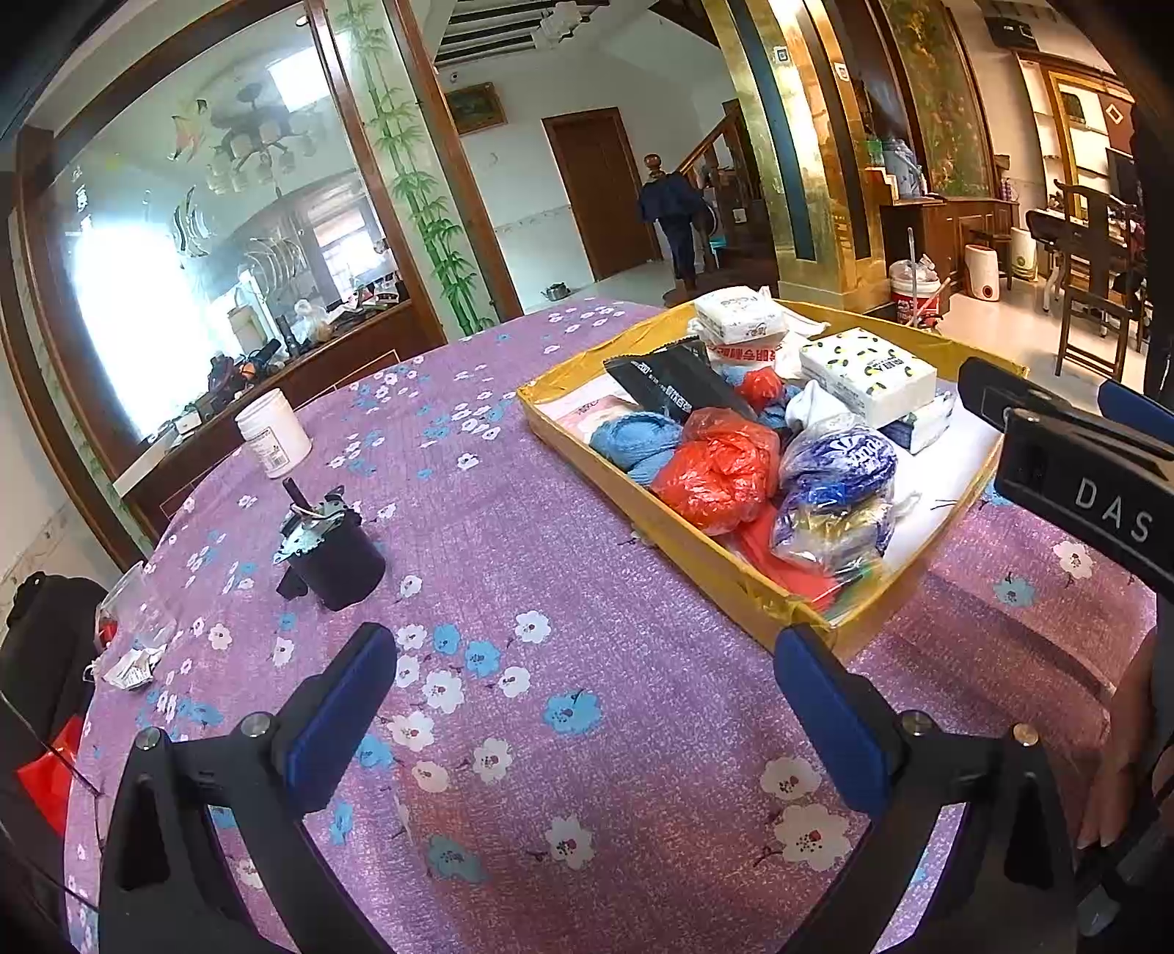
1. I'm curious how wide the red plastic bag at (719, 478) is.
A) 0.010 m
B) 0.029 m
C) 0.048 m
D) 0.017 m
C
2. What is the distance between the red plastic bag at (719, 478) and the black packet at (674, 379), measured point to point?
A) 0.097 m
B) 0.220 m
C) 0.147 m
A
3. Pick the nearer of the black packet at (674, 379) and the red plastic bag at (719, 478).
A) the red plastic bag
B) the black packet
A
